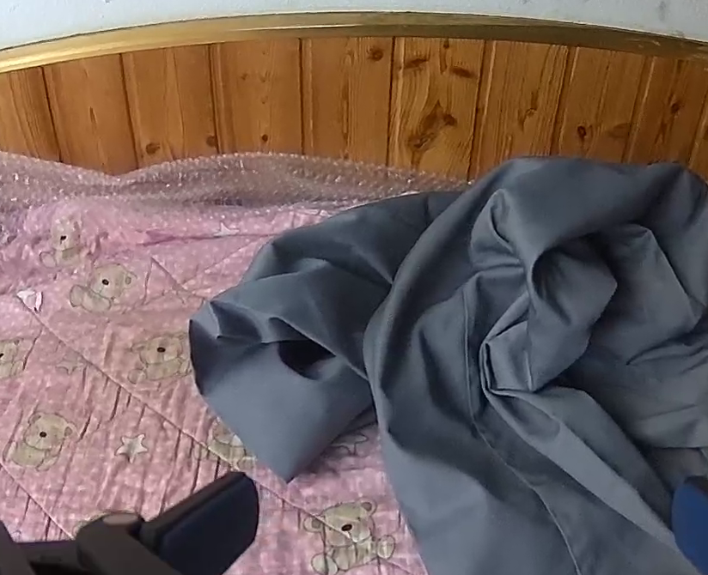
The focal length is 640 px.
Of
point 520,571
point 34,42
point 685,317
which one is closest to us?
point 520,571

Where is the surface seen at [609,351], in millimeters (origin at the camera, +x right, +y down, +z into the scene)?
(193, 48, 456)

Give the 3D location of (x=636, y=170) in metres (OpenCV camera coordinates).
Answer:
(0.224, -0.098, 0.474)

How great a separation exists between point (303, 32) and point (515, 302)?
0.33 m

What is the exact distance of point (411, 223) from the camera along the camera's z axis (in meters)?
0.54

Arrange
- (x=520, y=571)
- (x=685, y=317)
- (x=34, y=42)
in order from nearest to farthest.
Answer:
1. (x=520, y=571)
2. (x=685, y=317)
3. (x=34, y=42)

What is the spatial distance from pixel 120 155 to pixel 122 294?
155mm

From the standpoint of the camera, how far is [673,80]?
608mm

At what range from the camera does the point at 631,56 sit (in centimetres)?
59.4

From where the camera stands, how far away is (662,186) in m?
0.48

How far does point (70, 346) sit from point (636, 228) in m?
0.51

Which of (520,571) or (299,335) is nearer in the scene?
(520,571)

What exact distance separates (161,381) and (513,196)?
1.077ft

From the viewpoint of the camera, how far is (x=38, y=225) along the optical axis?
2.208ft

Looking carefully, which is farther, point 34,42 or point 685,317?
point 34,42

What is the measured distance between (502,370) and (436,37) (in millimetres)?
336

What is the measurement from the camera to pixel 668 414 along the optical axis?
1.415ft

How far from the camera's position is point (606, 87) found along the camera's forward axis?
618 millimetres

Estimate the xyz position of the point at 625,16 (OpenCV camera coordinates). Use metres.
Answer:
(0.266, -0.285, 0.572)

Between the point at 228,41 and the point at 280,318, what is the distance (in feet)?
1.01

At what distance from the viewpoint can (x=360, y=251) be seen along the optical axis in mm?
499

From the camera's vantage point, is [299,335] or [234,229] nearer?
[299,335]

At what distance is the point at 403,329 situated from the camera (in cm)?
45.2
